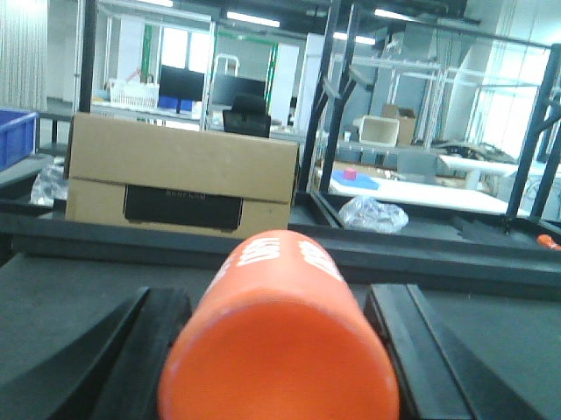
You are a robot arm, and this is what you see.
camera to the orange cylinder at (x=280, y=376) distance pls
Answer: 0.080m
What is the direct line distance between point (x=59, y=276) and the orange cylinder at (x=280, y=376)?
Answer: 0.827m
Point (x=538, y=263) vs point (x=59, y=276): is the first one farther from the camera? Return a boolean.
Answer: true
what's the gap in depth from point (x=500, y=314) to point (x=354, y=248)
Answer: 0.217m
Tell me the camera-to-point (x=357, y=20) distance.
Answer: 1.791m
